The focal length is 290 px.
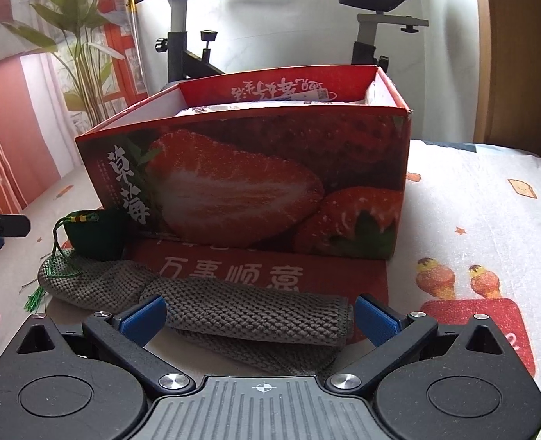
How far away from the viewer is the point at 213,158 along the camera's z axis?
0.219 meters

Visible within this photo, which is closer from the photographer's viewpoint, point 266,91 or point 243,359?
point 243,359

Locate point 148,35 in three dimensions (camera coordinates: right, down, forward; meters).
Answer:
(-0.533, -0.826, 1.029)

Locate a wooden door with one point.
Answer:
[527, 51]

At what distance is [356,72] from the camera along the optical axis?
343 mm

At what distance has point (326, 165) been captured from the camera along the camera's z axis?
19.8cm

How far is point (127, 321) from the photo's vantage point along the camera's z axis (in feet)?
0.303

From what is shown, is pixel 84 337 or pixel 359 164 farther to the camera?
pixel 359 164

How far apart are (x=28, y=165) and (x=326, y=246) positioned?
614mm

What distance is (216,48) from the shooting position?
105.0 cm

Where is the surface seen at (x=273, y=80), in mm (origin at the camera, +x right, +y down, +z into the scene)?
(5, -197, 381)

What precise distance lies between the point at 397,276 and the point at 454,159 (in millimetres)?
264

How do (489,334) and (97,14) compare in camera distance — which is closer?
(489,334)

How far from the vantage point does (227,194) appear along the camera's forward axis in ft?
0.776

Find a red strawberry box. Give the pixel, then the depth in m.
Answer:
(258, 188), 0.225 m

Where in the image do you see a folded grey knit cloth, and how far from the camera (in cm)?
(243, 313), 18.1 cm

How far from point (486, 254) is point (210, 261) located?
0.867 feet

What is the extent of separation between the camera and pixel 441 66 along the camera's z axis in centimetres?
69.4

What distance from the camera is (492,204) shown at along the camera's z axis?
27.2 cm

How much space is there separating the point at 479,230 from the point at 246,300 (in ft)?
0.791
